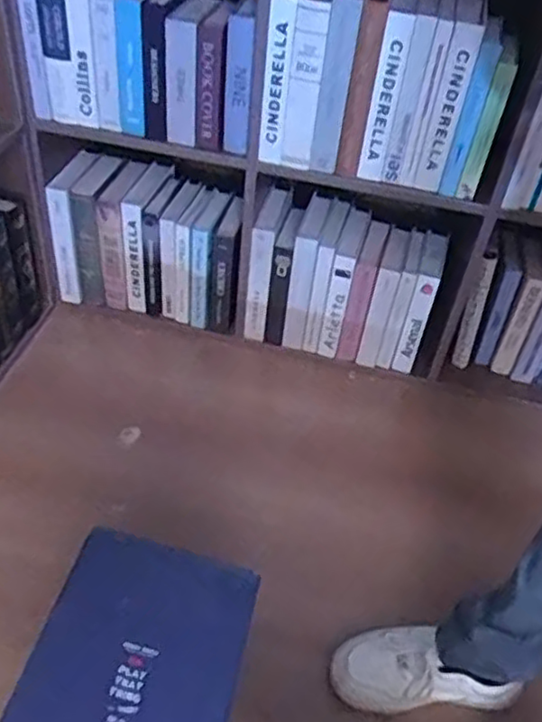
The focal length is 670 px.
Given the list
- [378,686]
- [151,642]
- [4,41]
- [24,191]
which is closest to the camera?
[151,642]

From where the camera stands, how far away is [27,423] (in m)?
1.228

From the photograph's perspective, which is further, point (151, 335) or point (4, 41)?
point (151, 335)

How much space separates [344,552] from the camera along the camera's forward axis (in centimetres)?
118.2

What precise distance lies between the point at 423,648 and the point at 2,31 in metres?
1.071

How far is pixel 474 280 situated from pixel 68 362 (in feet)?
2.617

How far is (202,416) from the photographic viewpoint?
1327 millimetres

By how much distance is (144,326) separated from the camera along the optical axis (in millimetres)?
1389

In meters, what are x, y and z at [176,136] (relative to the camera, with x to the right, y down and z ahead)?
(-0.157, -0.374, 1.102)

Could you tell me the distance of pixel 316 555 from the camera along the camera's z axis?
3.833 feet

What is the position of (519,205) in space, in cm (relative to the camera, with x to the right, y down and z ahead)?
(39.4, -24.8, 105.5)

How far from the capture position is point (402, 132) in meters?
1.024

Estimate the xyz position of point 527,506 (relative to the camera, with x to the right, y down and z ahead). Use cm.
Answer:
(47.5, 26.9, 125.2)

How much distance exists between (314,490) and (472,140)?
0.671 metres

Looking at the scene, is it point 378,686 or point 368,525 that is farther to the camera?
point 368,525

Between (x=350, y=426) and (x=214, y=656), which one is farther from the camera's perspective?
(x=350, y=426)

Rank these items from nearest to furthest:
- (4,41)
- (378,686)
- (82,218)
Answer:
(378,686), (4,41), (82,218)

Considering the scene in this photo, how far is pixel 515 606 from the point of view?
0.806m

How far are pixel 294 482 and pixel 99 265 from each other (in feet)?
1.950

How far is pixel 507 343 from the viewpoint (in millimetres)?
1315

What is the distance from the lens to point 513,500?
126.3cm

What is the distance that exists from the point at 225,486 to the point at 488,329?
590mm

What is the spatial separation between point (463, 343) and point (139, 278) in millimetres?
659
